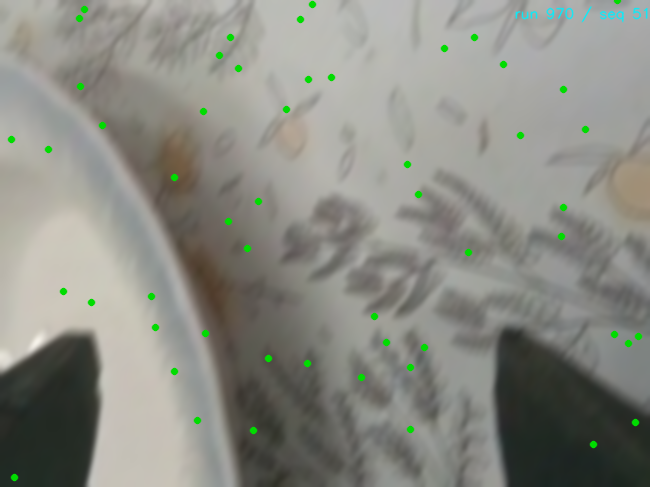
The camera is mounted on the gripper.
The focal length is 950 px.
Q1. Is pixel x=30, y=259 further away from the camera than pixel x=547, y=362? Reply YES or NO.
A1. YES.

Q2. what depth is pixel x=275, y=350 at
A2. 9.7 inches.

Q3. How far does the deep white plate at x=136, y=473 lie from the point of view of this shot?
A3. 11.3 inches.

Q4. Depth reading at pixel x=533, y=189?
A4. 7.2 inches.

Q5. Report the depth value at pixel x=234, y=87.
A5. 9.4 inches.

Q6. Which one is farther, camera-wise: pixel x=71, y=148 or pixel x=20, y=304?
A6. Pixel x=20, y=304.

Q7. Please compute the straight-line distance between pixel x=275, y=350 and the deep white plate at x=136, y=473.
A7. 2.9 inches.

